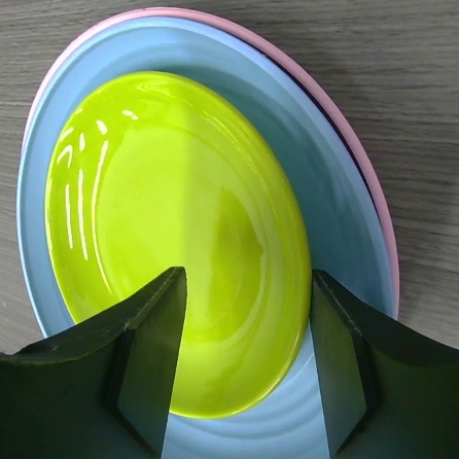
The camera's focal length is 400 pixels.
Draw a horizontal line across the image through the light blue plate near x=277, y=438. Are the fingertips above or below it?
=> above
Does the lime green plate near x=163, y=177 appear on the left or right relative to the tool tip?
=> left
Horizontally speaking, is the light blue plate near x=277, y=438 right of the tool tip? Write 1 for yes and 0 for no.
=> 1
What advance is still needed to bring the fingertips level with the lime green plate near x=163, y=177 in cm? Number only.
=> 4.3
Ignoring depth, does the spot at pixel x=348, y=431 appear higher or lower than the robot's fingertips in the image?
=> lower
